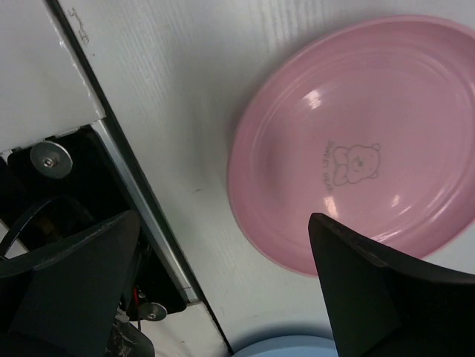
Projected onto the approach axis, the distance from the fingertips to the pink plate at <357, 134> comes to 3in.
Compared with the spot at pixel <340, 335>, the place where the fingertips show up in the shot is higher.
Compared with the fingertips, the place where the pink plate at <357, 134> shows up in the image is higher.
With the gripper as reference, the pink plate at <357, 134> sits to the right.
